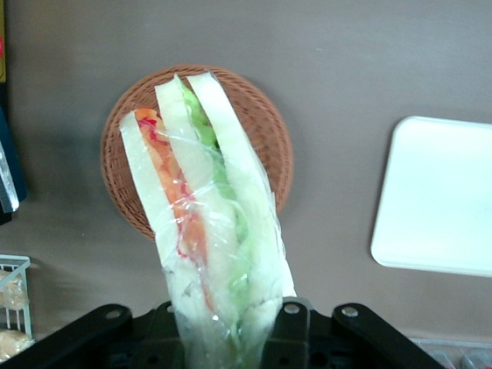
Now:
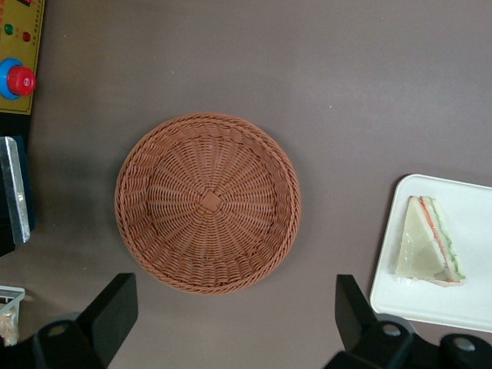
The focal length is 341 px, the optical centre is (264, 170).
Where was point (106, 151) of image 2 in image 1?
[89, 114]
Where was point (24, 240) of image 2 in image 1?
[14, 209]
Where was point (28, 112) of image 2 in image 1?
[3, 79]
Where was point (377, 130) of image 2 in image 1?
[371, 71]
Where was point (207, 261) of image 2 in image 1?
hidden
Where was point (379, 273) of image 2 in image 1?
[378, 222]
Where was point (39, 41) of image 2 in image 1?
[3, 0]
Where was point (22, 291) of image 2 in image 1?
[26, 259]
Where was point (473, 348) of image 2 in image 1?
on the gripper
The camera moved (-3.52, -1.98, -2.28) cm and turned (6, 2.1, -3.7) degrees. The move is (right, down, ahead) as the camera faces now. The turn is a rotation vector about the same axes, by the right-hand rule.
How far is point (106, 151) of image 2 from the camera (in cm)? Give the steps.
In image 1: (89, 114)
Lens distortion: small
Corrected for the turn = (89, 114) rotated by (-6, -2.1, 3.7) degrees = (78, 138)
Disparity in x = 78 − 106 = -28 px
Pixels from centre = 78 − 264 = -186 px
Depth = (focal length × move right − pixels from centre × move ahead) ÷ disparity = (341 × (-3.52) − (-186) × (-2.28)) ÷ (-28) = (-1200.32 − 424.08) ÷ (-28) = -1624.4 ÷ (-28) = 58.0 cm
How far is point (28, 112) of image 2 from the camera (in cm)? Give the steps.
In image 1: (3, 79)
Lens distortion: small
Corrected for the turn = (3, 79) rotated by (-6, -2.1, 3.7) degrees = (-5, 97)
Disparity in x = -5 − 28 = -33 px
Pixels from centre = -5 − 264 = -269 px
Depth = (focal length × move right − pixels from centre × move ahead) ÷ disparity = (341 × (-3.52) − (-269) × (-2.28)) ÷ (-33) = (-1200.32 − 613.32) ÷ (-33) = -1813.64 ÷ (-33) = 55.0 cm
